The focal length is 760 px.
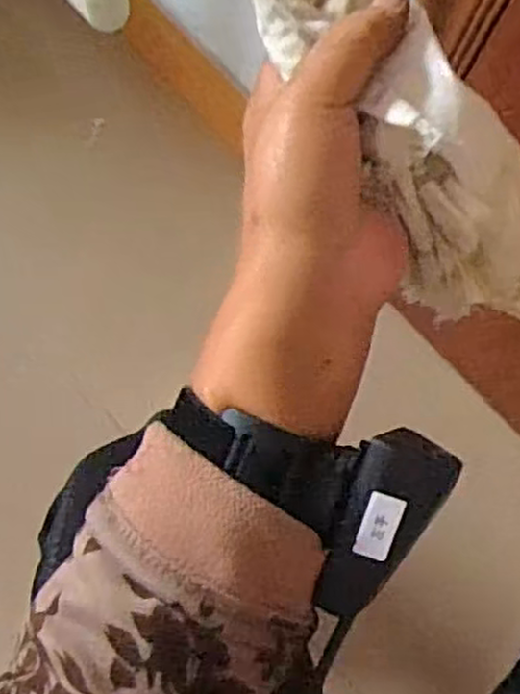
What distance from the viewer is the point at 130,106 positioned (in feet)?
3.396

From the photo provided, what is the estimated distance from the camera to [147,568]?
0.845 feet

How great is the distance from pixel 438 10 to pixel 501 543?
554 millimetres

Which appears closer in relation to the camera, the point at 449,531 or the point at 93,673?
the point at 93,673

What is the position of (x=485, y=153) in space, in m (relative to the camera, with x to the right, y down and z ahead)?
(0.083, -0.071, 0.287)

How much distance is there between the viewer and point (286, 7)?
28.2 centimetres

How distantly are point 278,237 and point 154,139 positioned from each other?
840mm

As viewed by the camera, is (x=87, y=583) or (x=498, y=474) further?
(x=498, y=474)

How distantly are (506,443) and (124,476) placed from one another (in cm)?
62.9

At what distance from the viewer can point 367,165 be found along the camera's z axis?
29.1 cm

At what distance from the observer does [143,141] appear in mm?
1058

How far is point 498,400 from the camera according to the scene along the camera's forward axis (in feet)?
2.705

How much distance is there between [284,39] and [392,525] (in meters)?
0.182

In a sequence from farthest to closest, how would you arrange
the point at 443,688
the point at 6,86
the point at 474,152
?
the point at 6,86, the point at 443,688, the point at 474,152

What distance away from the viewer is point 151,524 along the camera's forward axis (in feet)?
0.863

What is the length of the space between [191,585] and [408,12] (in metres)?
0.221

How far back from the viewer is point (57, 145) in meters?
1.031

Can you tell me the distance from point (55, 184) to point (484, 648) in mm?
782

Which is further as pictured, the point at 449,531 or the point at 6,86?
the point at 6,86

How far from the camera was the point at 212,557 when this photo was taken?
0.839ft

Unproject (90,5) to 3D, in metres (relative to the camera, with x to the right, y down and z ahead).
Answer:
(-0.160, -0.321, 0.723)

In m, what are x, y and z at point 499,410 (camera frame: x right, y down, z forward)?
(0.257, 0.069, 0.825)

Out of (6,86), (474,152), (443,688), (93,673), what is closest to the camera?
(93,673)
